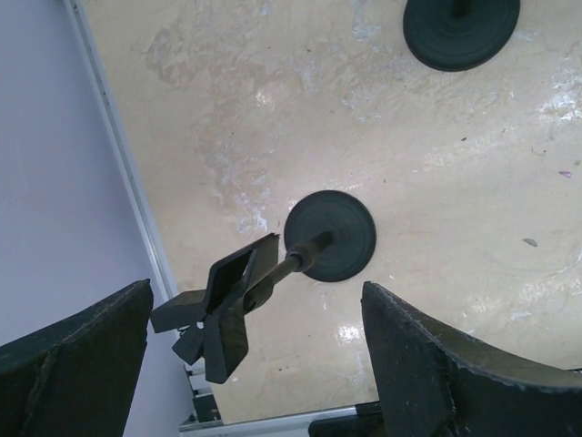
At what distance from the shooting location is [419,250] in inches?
17.59

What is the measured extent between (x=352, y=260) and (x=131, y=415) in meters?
0.340

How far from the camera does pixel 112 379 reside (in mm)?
106

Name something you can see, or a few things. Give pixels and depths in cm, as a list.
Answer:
- empty clip (227, 301): 18.7 cm

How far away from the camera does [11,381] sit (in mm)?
65

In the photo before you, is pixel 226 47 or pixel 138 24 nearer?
pixel 226 47

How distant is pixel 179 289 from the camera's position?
54.2cm

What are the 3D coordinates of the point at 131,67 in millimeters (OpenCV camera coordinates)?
(-221, -208, 531)

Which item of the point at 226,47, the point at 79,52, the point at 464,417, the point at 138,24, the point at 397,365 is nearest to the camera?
the point at 464,417

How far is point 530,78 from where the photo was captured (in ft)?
1.312

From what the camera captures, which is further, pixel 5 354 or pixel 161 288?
pixel 161 288

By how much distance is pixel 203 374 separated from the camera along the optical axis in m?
0.564

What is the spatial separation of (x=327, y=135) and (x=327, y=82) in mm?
61

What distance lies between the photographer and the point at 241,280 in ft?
0.623

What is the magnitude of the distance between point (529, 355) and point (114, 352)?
45.5 cm

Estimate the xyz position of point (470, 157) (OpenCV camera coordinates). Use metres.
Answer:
(0.191, -0.064, 0.423)

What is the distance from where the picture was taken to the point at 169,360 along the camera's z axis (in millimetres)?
567

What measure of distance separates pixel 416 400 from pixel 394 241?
37.3 centimetres
